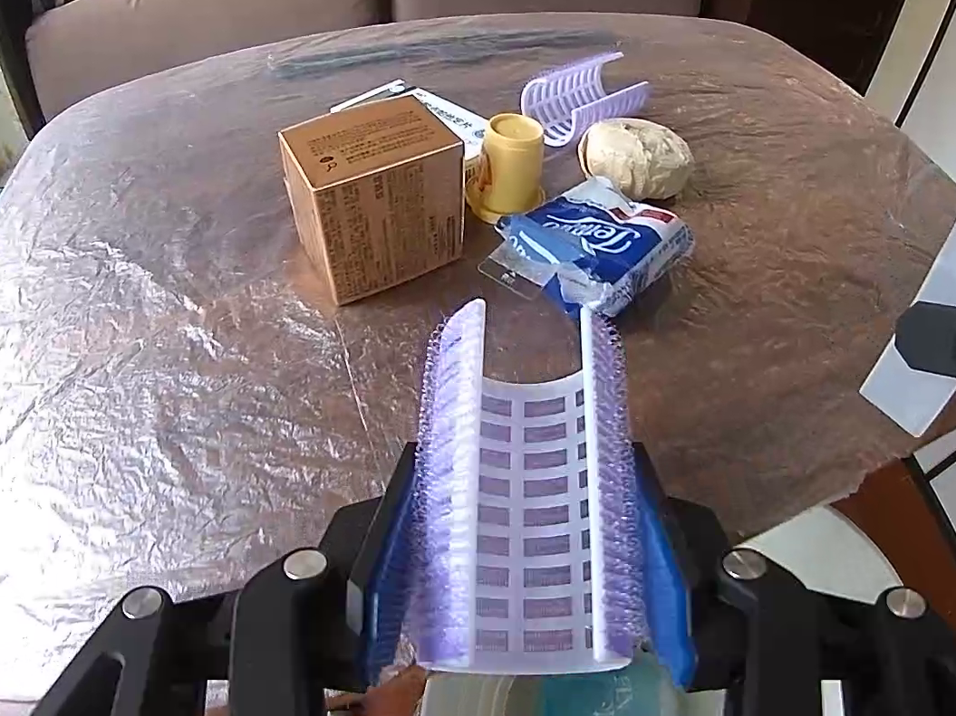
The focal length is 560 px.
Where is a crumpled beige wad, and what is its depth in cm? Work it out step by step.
Pixel: (636, 160)
Opposite edges: (588, 129), (687, 185)
Size in the image = √((687 - 588)² + (185 - 129)²) = 114 px
True size ≈ 5.5 cm
Distance from the camera = focal length · true size / size in the image = 560 · 5.5 / 114 = 27.0 cm
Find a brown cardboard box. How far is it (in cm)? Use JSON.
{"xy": [373, 201], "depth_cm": 18.1}
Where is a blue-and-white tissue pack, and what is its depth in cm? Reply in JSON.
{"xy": [600, 255], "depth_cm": 19.5}
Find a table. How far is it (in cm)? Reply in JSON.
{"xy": [101, 427], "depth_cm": 16.3}
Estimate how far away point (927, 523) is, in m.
0.947
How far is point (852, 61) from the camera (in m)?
1.621
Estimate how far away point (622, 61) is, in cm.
37.8
